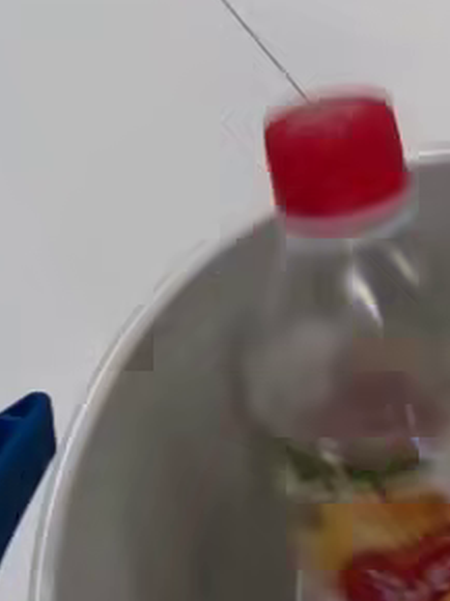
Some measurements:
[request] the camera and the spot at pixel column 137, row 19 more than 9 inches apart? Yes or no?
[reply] Yes.
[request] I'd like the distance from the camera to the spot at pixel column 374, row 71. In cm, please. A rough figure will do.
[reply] 50 centimetres.
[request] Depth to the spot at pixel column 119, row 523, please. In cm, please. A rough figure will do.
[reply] 23 centimetres.
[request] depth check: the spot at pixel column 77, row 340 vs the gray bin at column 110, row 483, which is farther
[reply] The spot at pixel column 77, row 340.
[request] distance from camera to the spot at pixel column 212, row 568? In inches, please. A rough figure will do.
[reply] 11 inches.
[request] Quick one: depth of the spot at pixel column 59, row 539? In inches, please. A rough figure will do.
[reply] 8 inches.
